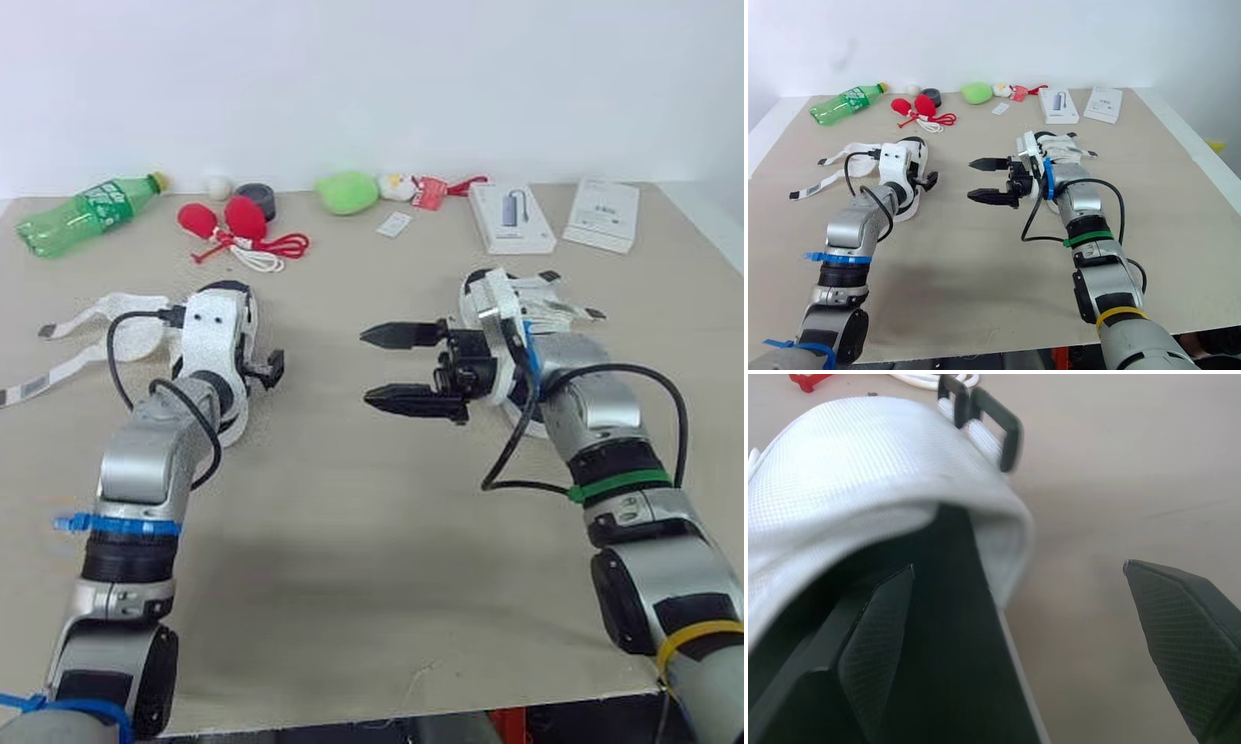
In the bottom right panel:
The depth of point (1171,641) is 7.5 cm.
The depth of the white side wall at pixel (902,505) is 7.7 cm.
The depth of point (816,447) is 8.4 cm.
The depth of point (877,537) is 7.8 cm.
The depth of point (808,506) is 7.0 cm.
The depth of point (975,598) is 9.3 cm.
